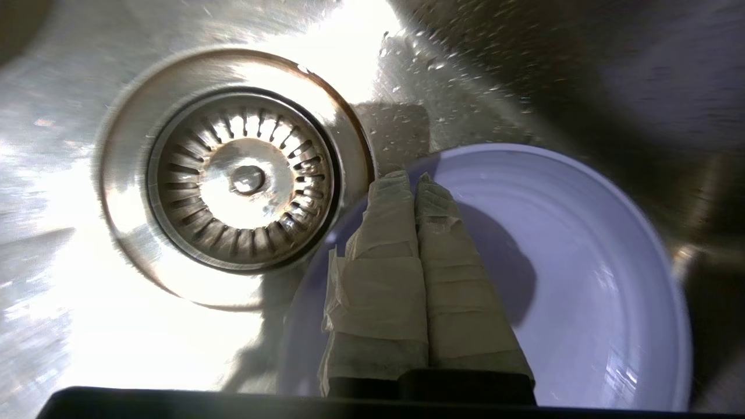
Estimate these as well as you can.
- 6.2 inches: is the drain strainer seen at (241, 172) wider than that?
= Nope.
